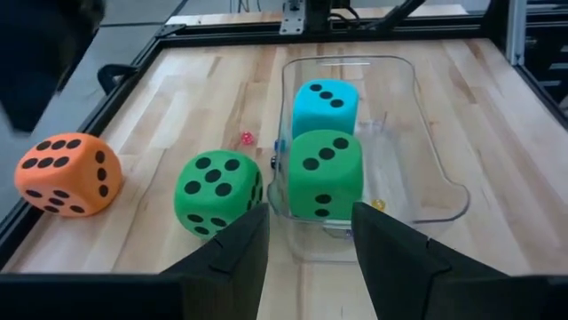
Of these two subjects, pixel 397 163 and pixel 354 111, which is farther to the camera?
pixel 397 163

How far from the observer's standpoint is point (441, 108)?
46.4cm

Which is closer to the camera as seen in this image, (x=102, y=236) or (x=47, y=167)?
(x=47, y=167)

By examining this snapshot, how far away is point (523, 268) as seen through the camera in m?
0.291

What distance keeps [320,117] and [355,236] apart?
0.259 metres

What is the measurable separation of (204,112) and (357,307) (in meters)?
0.382

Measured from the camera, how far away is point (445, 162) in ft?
1.282

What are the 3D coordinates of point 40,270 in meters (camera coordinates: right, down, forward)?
(-0.283, 0.124, 0.327)

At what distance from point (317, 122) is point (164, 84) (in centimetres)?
36.7

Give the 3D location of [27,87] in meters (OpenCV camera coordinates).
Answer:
(-0.172, -0.050, 0.188)

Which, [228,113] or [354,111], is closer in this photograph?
[354,111]

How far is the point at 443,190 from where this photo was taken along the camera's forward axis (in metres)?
0.361

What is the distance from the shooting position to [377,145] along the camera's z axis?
420 mm

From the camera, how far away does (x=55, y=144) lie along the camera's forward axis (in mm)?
347

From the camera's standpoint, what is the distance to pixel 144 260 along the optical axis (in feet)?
1.074

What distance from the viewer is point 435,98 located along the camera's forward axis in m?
0.482

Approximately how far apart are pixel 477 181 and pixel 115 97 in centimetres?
60.1

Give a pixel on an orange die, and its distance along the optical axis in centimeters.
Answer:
[67, 174], 32.1 centimeters
